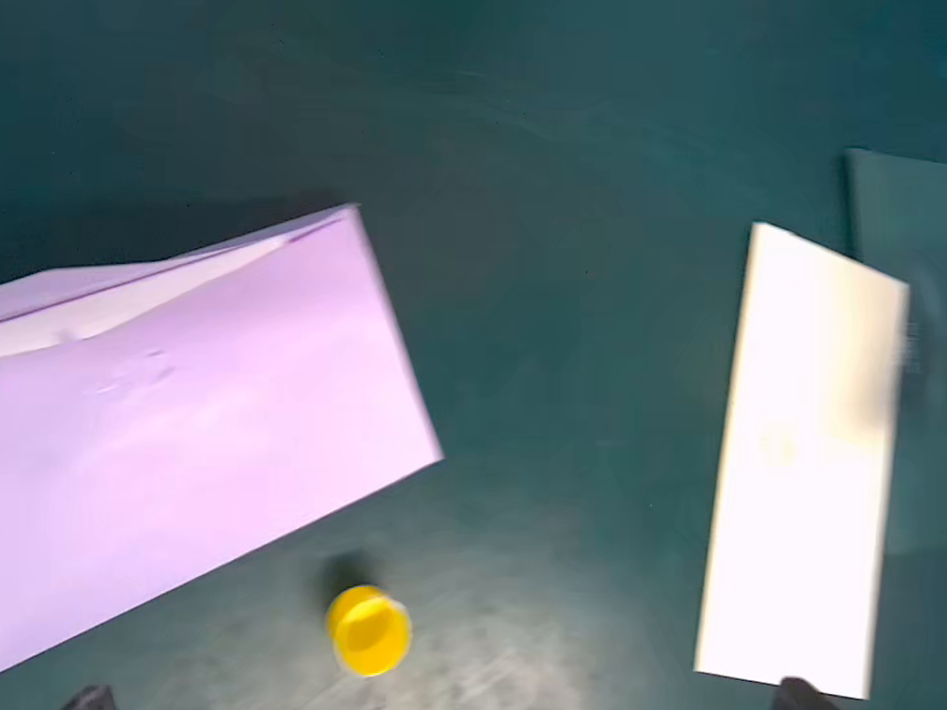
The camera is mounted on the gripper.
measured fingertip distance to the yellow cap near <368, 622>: 16.5cm
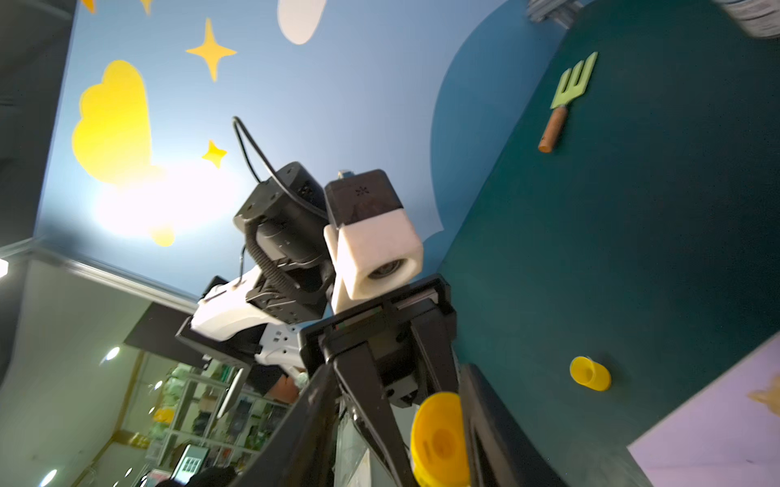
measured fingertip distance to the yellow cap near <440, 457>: 2.7cm
